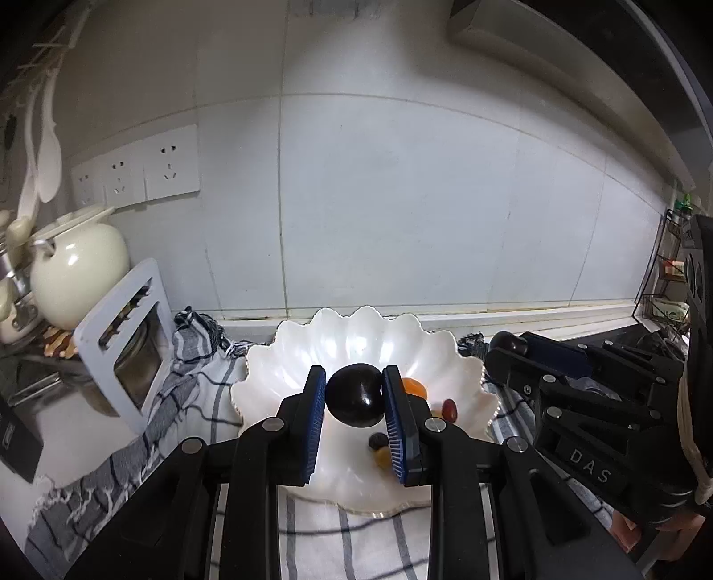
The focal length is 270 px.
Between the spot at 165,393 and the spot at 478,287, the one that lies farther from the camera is the spot at 478,287.
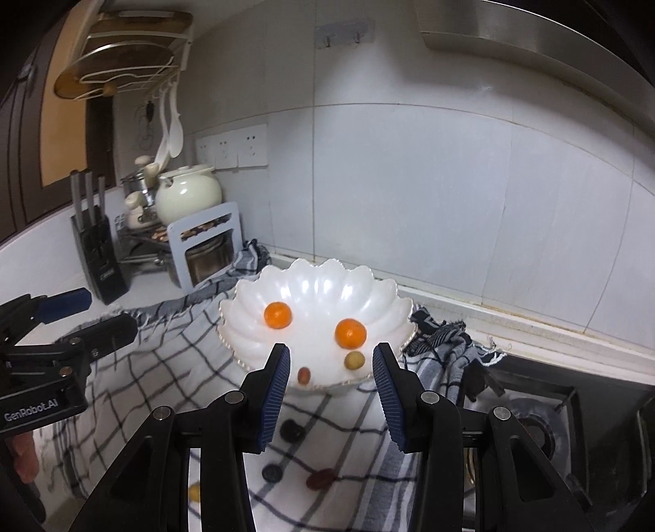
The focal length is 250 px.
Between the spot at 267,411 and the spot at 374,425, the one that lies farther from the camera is the spot at 374,425.
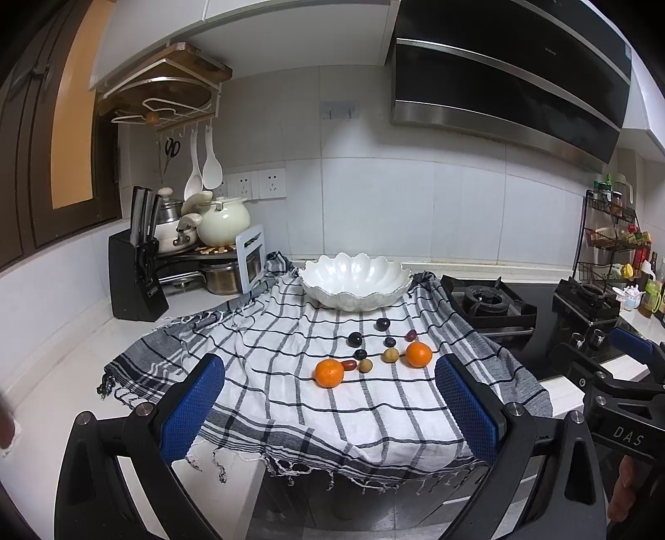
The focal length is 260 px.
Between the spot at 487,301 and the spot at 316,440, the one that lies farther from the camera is the spot at 487,301.
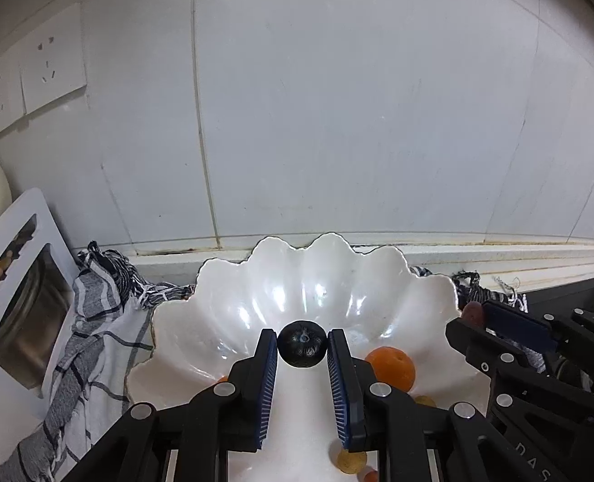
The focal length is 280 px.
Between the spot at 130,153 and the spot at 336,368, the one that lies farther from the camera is the spot at 130,153.
